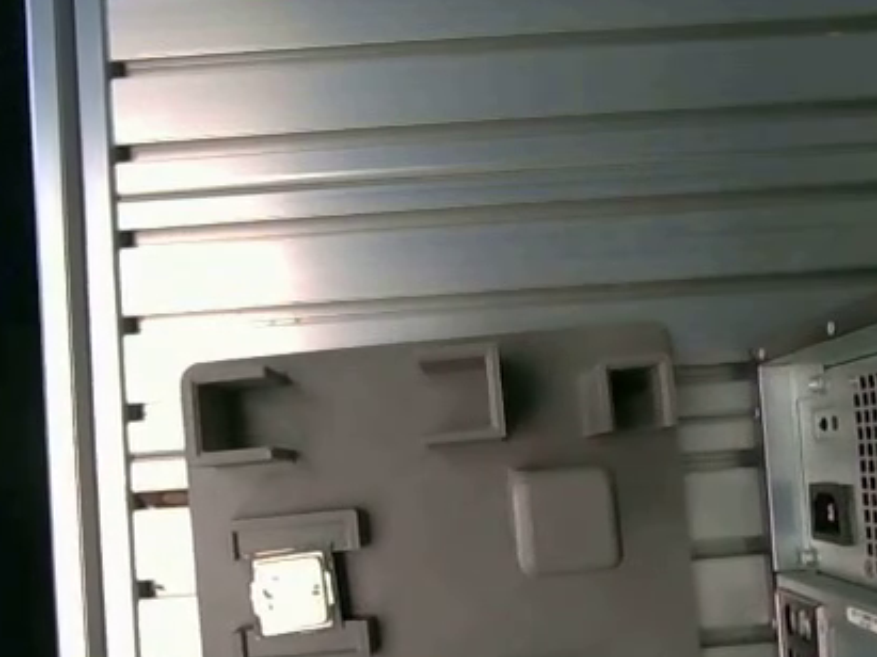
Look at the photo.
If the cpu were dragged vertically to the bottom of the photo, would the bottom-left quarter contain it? yes
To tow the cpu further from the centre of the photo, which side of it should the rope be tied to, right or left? left
